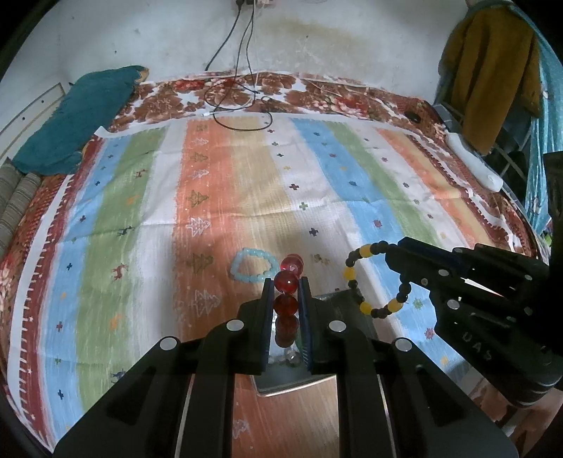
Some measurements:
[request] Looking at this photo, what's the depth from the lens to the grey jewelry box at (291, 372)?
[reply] 8.8in
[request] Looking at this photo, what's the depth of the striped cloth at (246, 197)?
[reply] 15.3in
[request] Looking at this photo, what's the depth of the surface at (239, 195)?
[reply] 15.3in
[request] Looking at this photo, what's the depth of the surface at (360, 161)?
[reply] 20.9in
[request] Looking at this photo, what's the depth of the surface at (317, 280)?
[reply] 12.2in
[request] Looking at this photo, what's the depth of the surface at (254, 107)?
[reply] 25.3in
